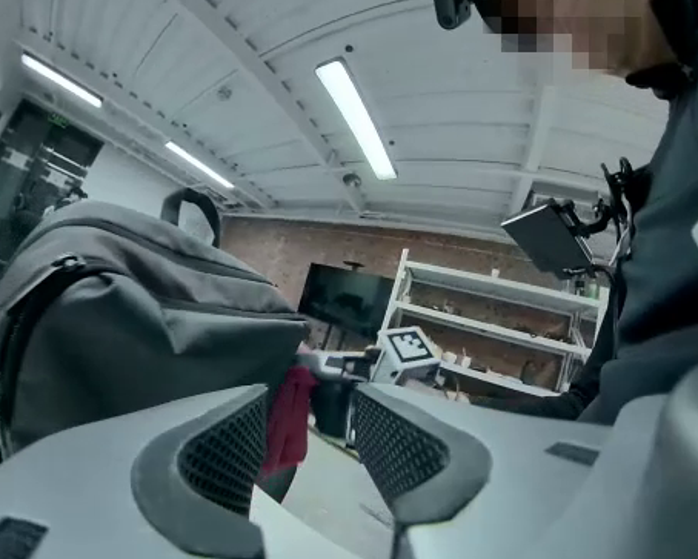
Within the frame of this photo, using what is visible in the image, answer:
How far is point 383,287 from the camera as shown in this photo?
2841mm

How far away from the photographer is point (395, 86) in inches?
61.00

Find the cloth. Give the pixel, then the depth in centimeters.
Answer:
(288, 418), 25.5 centimeters

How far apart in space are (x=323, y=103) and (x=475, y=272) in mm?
2590

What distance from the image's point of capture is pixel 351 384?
0.27 meters

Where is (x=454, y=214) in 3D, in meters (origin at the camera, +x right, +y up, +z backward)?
(1.490, 0.899, -3.133)

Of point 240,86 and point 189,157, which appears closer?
point 240,86

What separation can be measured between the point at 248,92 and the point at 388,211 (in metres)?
2.46

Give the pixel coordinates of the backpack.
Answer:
(123, 340)

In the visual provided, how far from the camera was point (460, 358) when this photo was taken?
88.19 inches

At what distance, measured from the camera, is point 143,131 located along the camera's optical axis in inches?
97.68

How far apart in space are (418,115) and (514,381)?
2.53 meters

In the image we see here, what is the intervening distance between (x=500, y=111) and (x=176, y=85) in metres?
3.24

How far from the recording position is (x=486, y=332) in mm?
2458

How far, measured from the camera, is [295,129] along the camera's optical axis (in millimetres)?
2037

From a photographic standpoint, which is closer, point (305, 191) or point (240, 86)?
point (240, 86)

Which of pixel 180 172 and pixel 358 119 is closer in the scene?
pixel 358 119

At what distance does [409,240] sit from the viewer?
3.28 meters

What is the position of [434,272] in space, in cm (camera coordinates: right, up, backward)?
(90.1, 7.0, -243.5)
